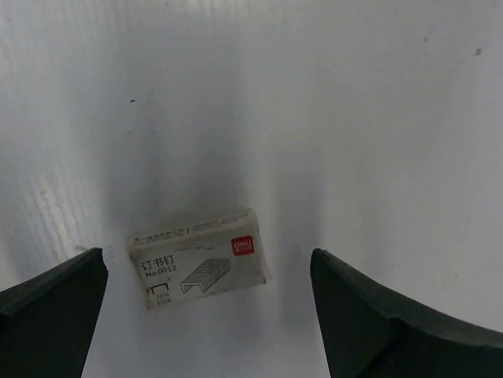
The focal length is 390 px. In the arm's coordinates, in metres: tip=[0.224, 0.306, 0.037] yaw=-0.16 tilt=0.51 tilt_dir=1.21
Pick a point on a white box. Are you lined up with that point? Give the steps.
White box: pixel (200, 257)
Spot straight below the gripper: (205, 249)
Offset right in the picture ~ -0.001 m
Offset up in the picture ~ -0.004 m
Picture right, in the arm's axes = (cos(yaw), sin(yaw)) = (cos(-0.16), sin(-0.16)) = (0.987, -0.159)
Picture up, in the arm's axes = (-sin(yaw), cos(yaw)) = (0.159, 0.987)
Move = offset right * picture right + offset up * picture up = -0.001 * (0.987, -0.159) + (-0.004) * (0.159, 0.987) = (-0.002, -0.004) m
Target = tip + move = (0.224, 0.306) + (-0.002, -0.004) = (0.222, 0.302) m
Length of the move = sqrt((-0.002)**2 + (-0.004)**2) = 0.004 m
Lined up (within 0.02 m)? 0.004 < 0.02, so yes
